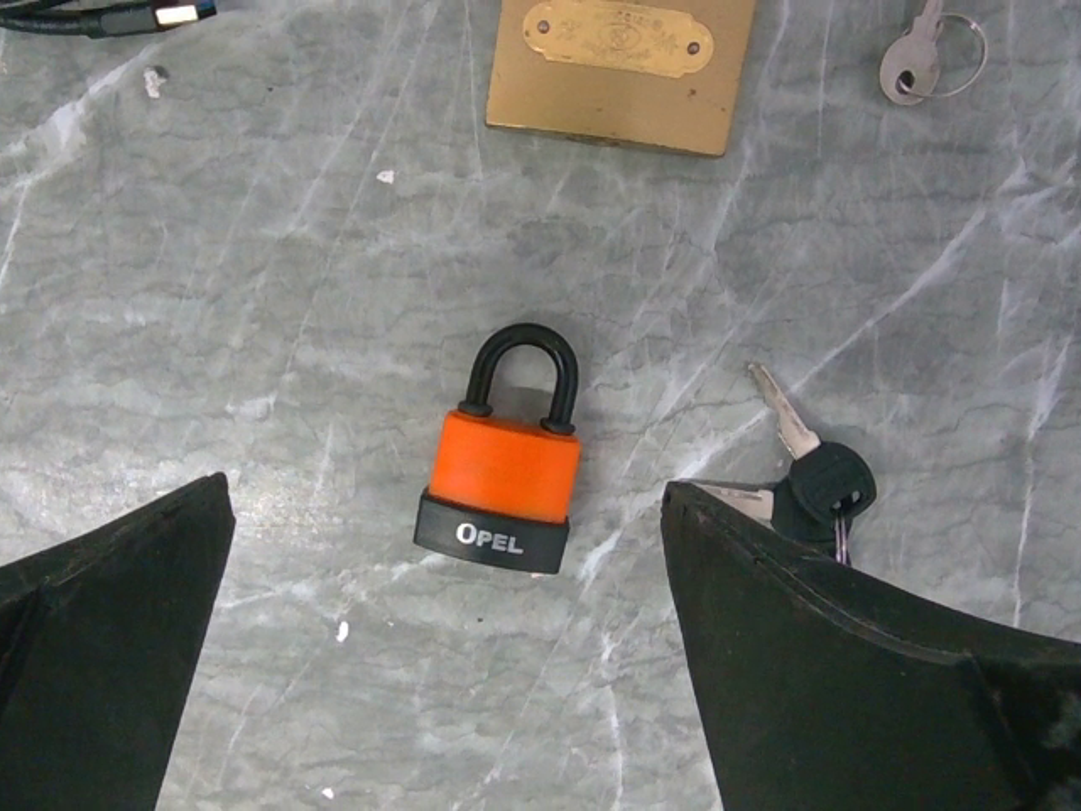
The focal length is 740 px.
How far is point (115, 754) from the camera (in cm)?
10.1
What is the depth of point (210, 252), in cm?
23.1
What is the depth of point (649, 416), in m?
0.231
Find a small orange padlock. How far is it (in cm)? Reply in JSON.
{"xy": [504, 465], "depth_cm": 21.6}
